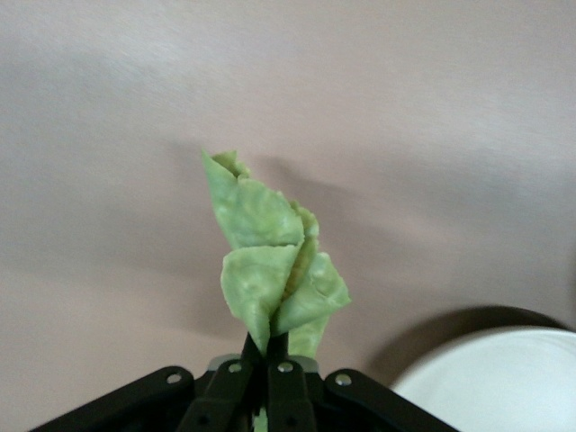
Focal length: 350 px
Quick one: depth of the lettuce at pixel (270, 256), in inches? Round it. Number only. 5
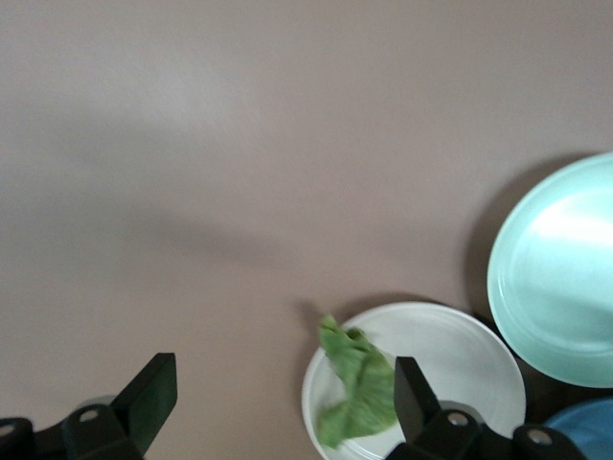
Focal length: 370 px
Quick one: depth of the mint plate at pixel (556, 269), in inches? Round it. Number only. 13
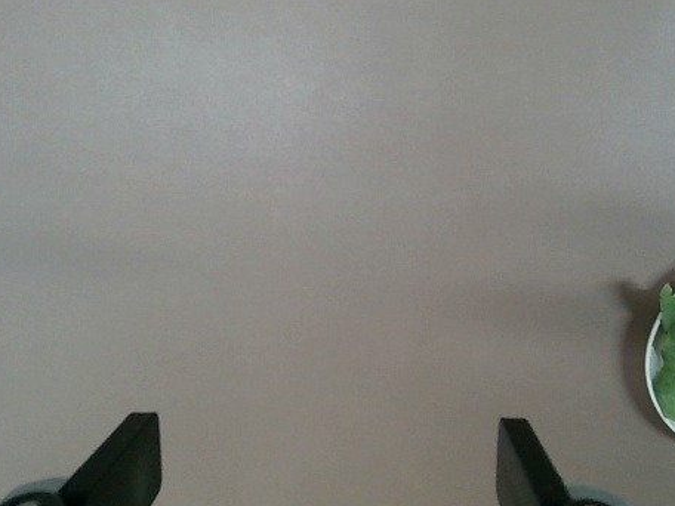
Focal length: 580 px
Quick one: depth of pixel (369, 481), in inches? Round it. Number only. 24
